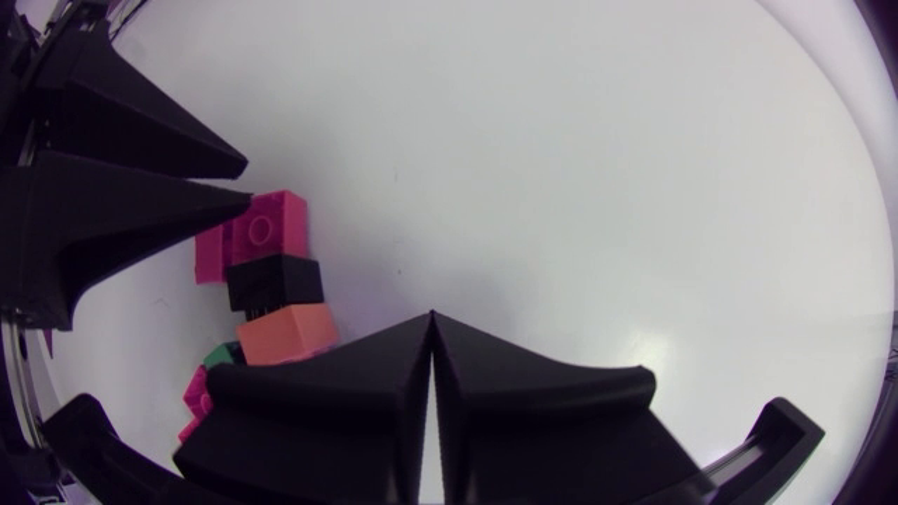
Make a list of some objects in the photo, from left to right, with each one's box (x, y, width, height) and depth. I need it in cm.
- pink toy brick: [195, 222, 38, 63]; 11.6 cm
- green toy brick: [203, 342, 43, 28]; 14.7 cm
- pink toy brick: [232, 191, 75, 73]; 12.4 cm
- pink toy brick: [237, 303, 101, 62]; 11.4 cm

